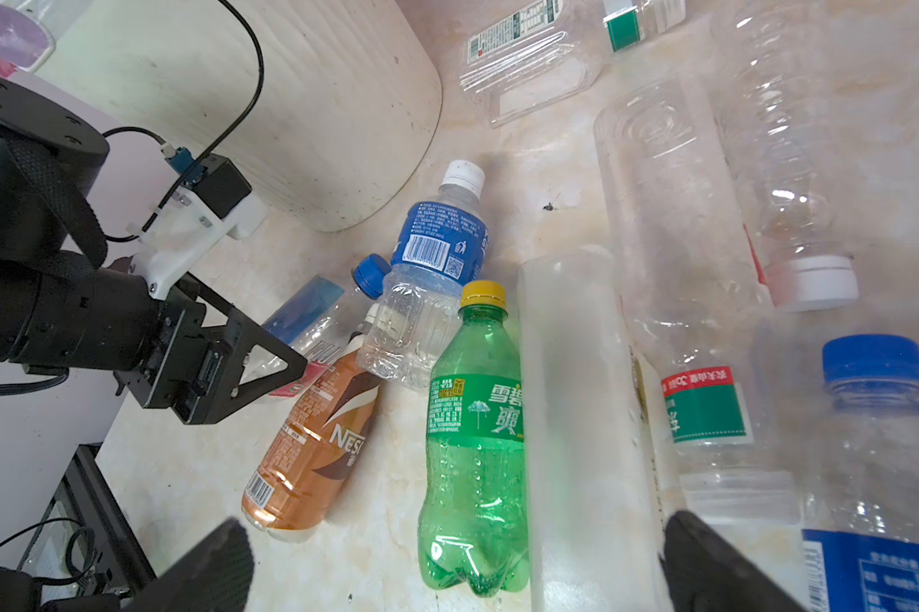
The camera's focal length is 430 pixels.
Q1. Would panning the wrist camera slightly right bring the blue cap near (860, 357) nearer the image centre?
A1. yes

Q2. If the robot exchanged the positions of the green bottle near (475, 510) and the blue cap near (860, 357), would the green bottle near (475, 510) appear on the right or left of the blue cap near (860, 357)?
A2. right

